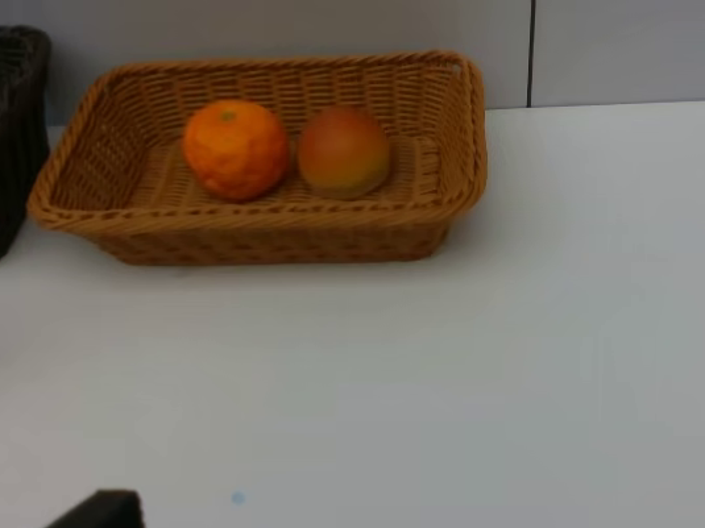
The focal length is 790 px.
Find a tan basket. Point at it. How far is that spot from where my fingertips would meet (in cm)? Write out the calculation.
Where the fingertips would meet: at (448, 526), depth ~ 12.0 cm
Tan basket: at (264, 237), depth ~ 53.1 cm
Forward = object depth - fingertip depth = 53.1 - 12.0 = 41.1 cm
Right of the fingertips ~ -10.7 cm
Down from the fingertips ~ -8.7 cm
Distance = sqrt(forward**2 + right**2 + down**2) = sqrt(41.1**2 + (-10.7)**2 + (-8.7)**2) = 43.4 cm
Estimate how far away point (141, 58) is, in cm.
65.6
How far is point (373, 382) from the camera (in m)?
0.490
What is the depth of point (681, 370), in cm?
48.0
